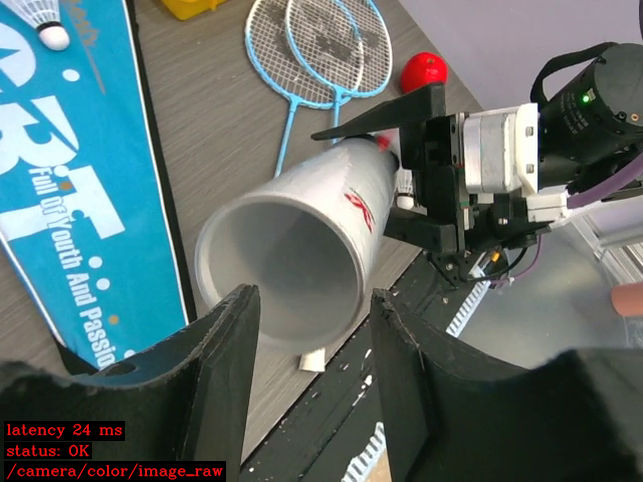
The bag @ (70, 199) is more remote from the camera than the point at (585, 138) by 15.0 centimetres.
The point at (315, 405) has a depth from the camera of 47.3 centimetres.
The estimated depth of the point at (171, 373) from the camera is 6.6 centimetres.
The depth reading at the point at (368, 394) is 50.7 centimetres.
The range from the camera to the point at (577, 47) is 64.7 centimetres.
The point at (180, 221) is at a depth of 46.3 centimetres.
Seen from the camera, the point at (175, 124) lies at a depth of 49.3 centimetres.
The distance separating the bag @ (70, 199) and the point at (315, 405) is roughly 35.3 centimetres.
